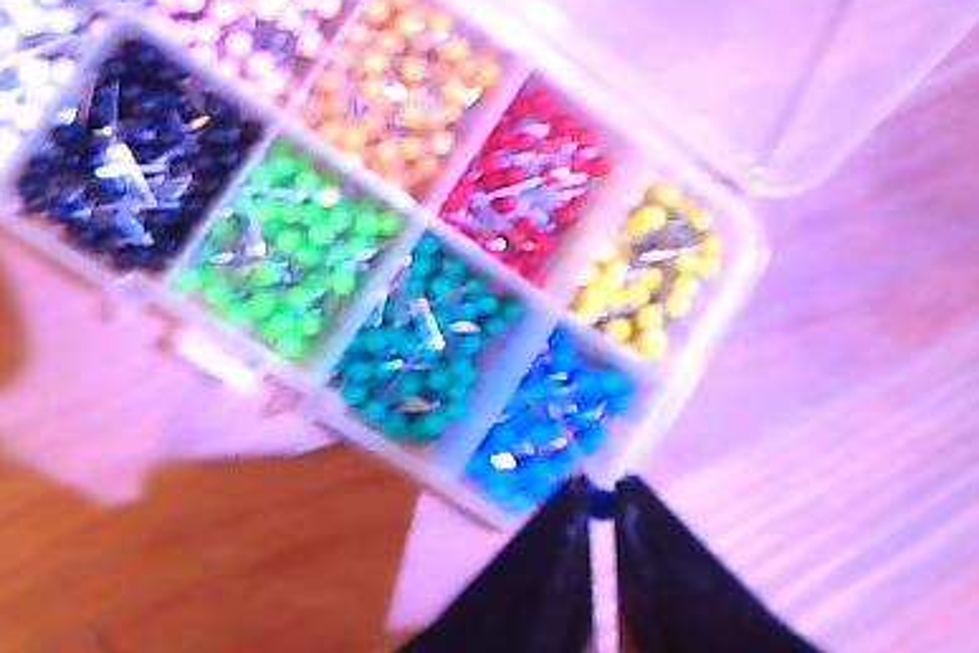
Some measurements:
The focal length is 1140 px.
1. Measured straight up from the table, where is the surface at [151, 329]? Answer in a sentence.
Relative to the table, the height of the surface at [151, 329] is 0.000 metres.
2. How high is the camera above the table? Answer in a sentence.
The lens's height over the table is 0.184 metres.
